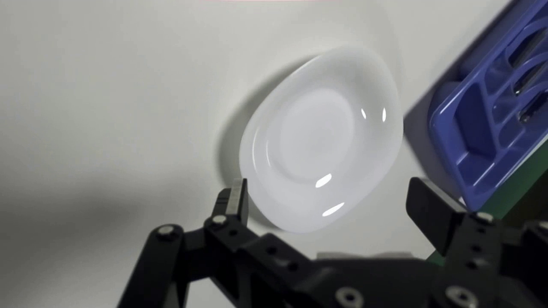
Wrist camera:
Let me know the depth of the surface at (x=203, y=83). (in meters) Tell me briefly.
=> The range from the camera to the surface at (x=203, y=83) is 0.285 meters.
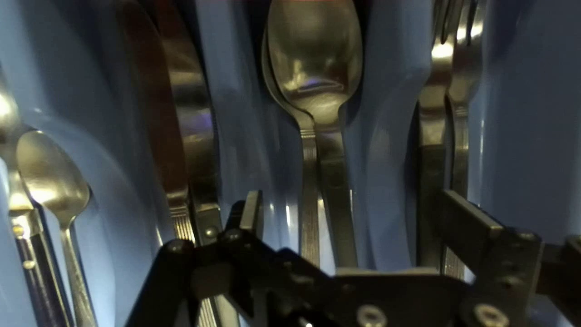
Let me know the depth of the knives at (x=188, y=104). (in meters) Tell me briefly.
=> The range from the camera to the knives at (x=188, y=104) is 0.136 meters.
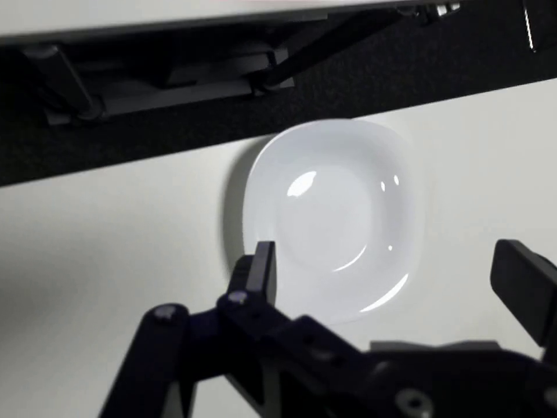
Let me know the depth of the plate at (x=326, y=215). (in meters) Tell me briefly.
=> The range from the camera to the plate at (x=326, y=215) is 0.435 meters.
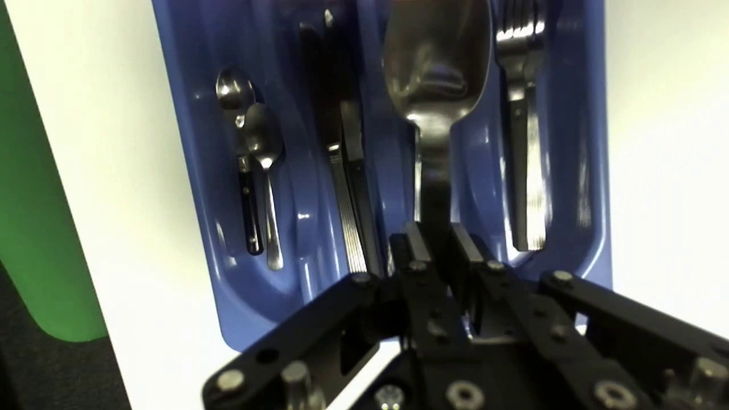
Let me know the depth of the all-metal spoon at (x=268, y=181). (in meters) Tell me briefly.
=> The range from the camera to the all-metal spoon at (x=268, y=181) is 0.291 meters.
